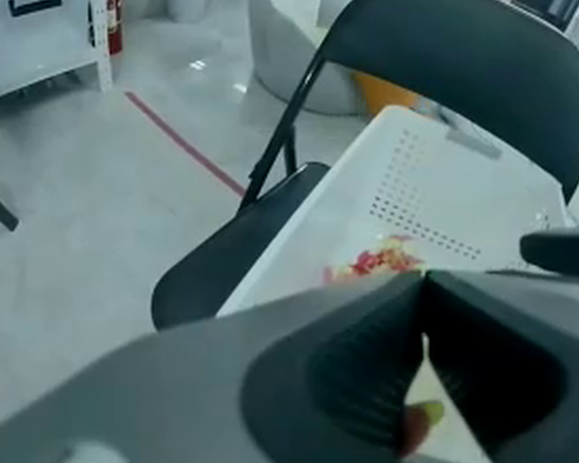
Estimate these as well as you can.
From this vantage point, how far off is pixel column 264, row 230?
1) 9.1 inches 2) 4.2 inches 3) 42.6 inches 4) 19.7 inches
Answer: 4
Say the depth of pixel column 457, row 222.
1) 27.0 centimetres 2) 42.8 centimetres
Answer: 2
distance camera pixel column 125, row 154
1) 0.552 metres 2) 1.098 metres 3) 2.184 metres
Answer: 2
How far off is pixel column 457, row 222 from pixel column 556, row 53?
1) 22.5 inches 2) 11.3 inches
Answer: 2
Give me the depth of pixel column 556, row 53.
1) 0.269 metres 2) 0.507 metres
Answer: 1
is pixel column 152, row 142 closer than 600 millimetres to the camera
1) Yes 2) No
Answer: 2
